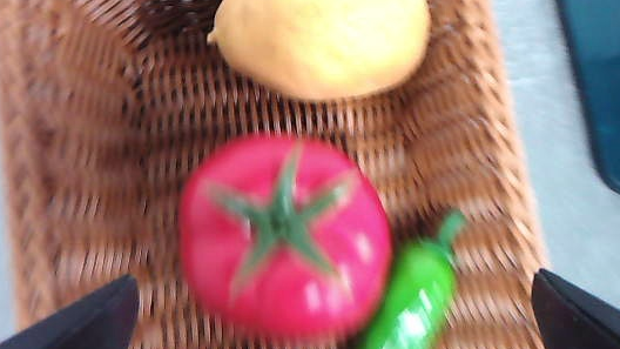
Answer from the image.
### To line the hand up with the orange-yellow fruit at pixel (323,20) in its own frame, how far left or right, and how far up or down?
left 0.7 centimeters, up 4.9 centimeters

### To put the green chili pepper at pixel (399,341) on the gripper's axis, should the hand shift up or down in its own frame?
down

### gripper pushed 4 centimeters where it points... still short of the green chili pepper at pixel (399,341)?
yes

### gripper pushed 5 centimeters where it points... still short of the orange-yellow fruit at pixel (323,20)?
yes

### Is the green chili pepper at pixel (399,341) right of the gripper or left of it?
right

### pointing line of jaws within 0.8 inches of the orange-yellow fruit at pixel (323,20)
no

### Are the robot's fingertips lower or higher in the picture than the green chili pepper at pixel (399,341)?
higher

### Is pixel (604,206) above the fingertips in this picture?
yes

